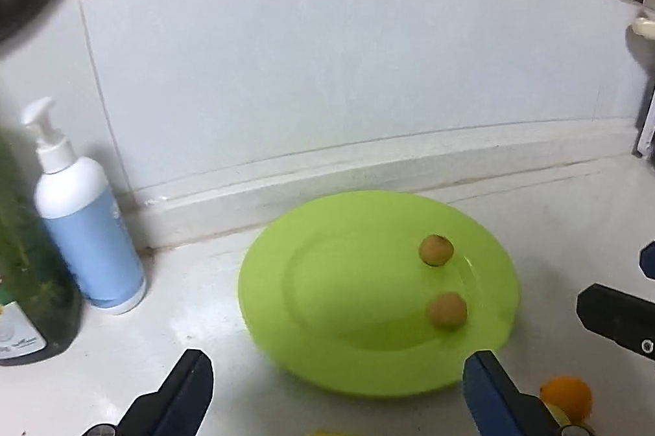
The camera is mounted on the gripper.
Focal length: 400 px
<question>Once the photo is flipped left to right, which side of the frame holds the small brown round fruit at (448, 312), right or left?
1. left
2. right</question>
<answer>1. left</answer>
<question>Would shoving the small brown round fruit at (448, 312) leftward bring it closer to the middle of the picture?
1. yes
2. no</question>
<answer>1. yes</answer>
